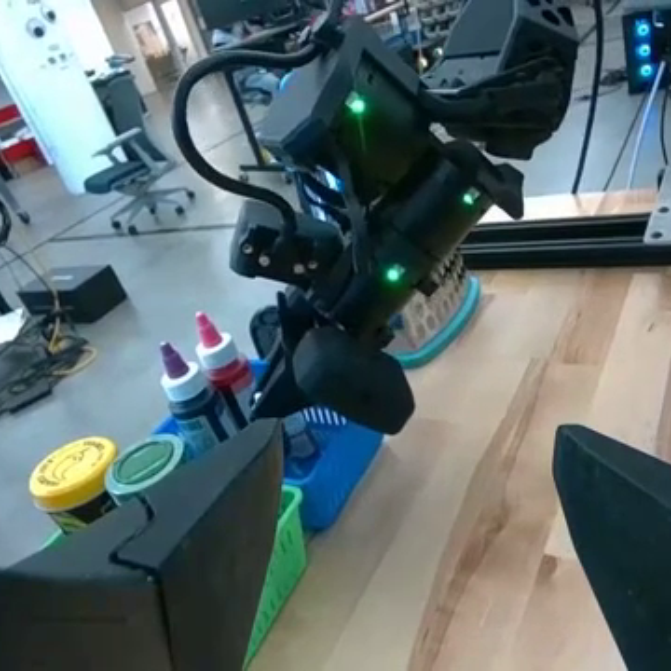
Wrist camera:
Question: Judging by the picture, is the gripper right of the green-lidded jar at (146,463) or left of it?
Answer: Right

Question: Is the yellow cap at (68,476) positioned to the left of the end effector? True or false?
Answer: True

